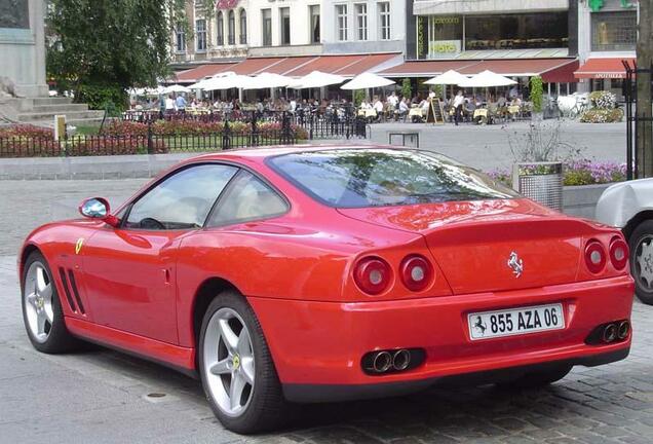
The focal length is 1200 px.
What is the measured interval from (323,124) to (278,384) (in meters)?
33.4

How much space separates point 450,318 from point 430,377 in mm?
282

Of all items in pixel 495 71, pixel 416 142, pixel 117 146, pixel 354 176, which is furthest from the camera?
pixel 495 71

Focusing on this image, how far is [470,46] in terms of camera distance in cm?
6794

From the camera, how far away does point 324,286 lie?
212 inches

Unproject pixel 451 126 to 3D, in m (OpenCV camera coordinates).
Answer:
(5.45, -4.15, 52.44)

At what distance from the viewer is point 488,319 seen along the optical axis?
5.53 m

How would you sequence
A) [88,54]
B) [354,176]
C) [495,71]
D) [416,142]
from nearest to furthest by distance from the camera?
1. [354,176]
2. [416,142]
3. [88,54]
4. [495,71]

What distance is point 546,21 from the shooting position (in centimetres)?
6519

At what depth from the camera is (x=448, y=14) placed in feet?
226

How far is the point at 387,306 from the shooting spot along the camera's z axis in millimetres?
5277

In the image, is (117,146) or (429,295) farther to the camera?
(117,146)

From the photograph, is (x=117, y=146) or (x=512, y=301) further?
(x=117, y=146)

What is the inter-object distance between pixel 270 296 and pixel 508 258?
1.13 m

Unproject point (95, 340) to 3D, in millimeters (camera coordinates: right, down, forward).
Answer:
(-1412, 726, 7355)

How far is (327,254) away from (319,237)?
0.58 feet

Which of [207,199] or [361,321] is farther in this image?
[207,199]

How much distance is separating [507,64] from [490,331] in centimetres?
5915

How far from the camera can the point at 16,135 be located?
27.5 m

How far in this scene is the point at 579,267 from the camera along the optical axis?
230 inches

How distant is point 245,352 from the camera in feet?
19.2

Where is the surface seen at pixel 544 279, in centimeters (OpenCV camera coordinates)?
(104, 27, 571)

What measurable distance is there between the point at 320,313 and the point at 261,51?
7352 cm
